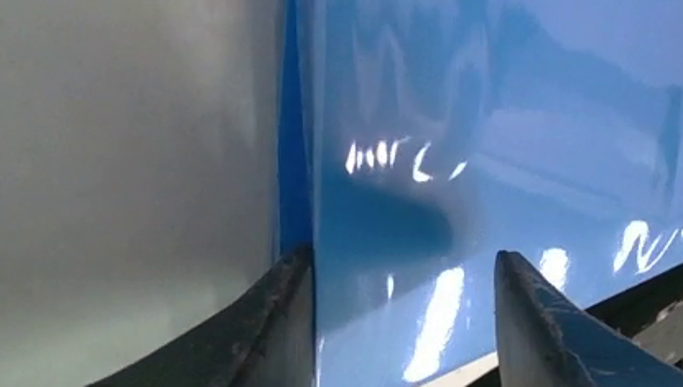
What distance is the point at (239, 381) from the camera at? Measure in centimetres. 8.4 centimeters
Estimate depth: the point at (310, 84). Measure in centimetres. 13.5 centimeters
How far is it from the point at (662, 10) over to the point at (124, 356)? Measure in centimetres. 16.3 centimeters
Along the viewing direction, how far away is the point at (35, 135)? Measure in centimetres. 11.3 centimeters
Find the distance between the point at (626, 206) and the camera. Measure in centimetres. 21.5 centimeters
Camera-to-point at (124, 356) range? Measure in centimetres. 13.9 centimeters
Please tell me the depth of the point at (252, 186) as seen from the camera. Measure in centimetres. 14.0 centimeters
